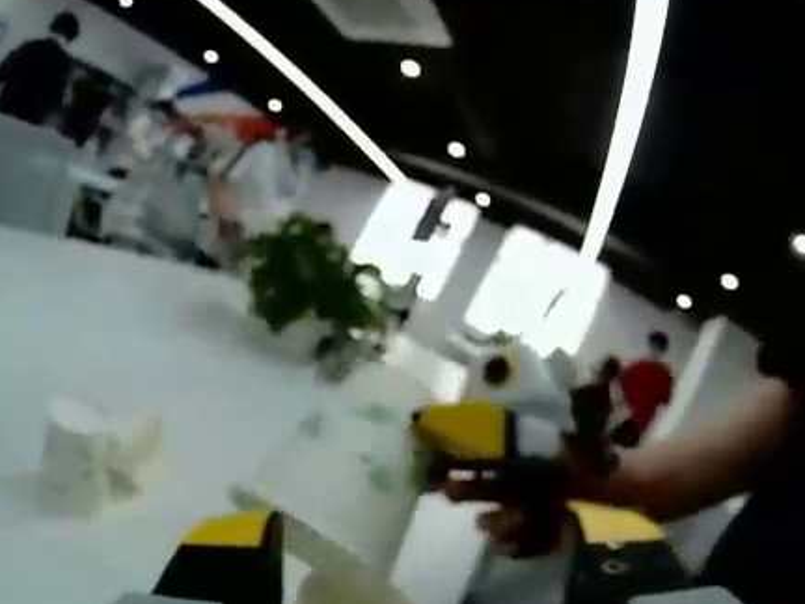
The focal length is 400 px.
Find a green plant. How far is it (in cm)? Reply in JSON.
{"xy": [302, 274], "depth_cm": 76.9}
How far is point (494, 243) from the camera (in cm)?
530.1
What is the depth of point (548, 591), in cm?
33.0
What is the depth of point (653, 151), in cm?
252.6
